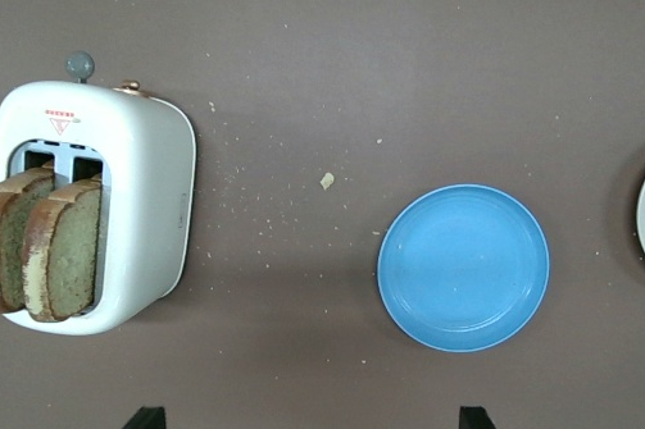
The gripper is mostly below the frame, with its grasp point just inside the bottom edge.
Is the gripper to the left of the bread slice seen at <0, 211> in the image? Nope.
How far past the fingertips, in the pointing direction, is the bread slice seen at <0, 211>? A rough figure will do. 20 centimetres.
